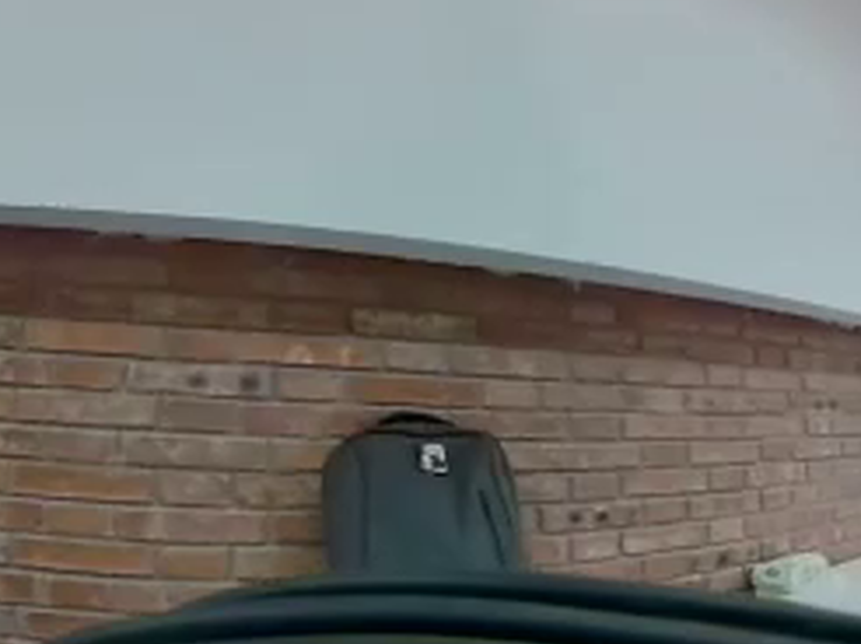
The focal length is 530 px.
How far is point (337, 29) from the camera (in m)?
0.796
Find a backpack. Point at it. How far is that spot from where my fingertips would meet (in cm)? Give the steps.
Where the fingertips would meet: at (460, 602), depth ≈ 11.0 cm
Backpack: at (421, 509), depth ≈ 71.7 cm
Forward = object depth − fingertip depth = 71.7 − 11.0 = 60.7 cm
Right of the fingertips ≈ -1.2 cm
Down from the fingertips ≈ 15.5 cm
Straight-line distance = √(forward² + right² + down²) = √(60.7² + (-1.2)² + 15.5²) = 62.7 cm
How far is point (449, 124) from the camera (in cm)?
82.5
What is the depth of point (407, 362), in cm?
91.4
